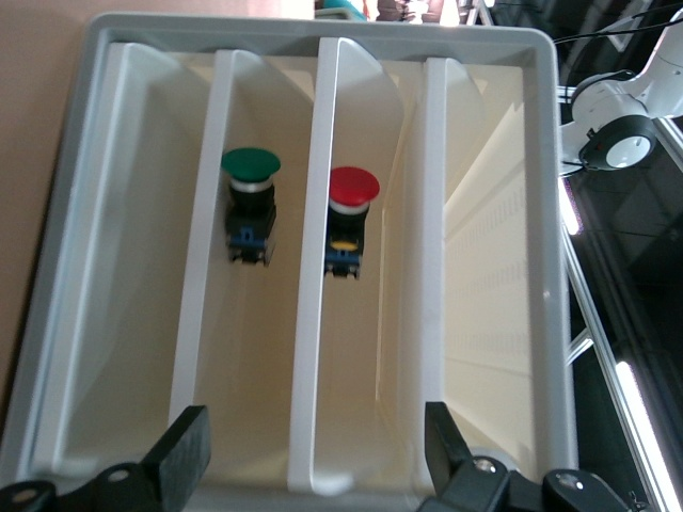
Input: What's the distance to the divided drawer at <544, 214> from the camera position, in centimetres? No need to be exact.
Output: about 23 centimeters
Input: Please tell me the depth of the green-capped button at <252, 204> as seen from the camera. In centimetres, please. No need to be exact.
Output: about 28 centimeters
Input: How far into the scene is the spot at <151, 180>, counting from the camera, in centimetres? No need to be exact.
Output: about 29 centimeters
Input: What's the distance from my viewpoint to the spot at <426, 43>, in centimetres? No need to be exact.
Output: about 25 centimeters
Input: Which sits closer to the camera, the spot at <225, 63> or the spot at <480, 160>, in this frame?
Output: the spot at <225, 63>
Input: Which object, the spot at <530, 334> or the spot at <133, 301>, has more distance to the camera?
Output: the spot at <133, 301>
Input: How far are the spot at <530, 334> and the green-capped button at <252, 204> from each other, in centimetres? No need to be exact.
Output: about 19 centimeters
